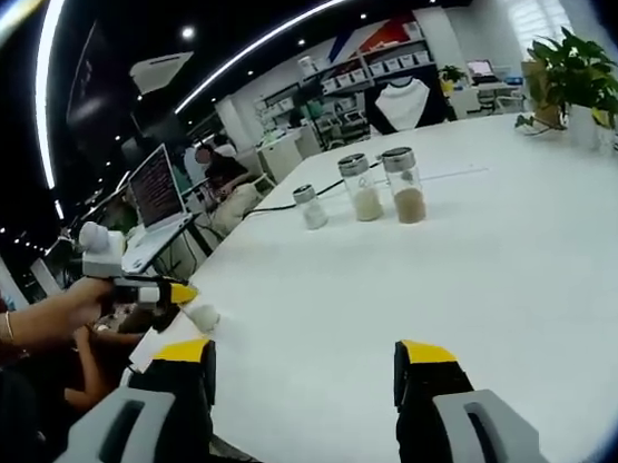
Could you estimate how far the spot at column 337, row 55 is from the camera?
3.994 m
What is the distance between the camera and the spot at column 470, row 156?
0.503 m
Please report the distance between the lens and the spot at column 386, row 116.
1.089 m
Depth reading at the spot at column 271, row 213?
0.730 m
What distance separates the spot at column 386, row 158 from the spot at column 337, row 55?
5.228 m
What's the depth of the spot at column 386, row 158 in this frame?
0.348 m
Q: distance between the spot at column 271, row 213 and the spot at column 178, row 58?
3.109 m
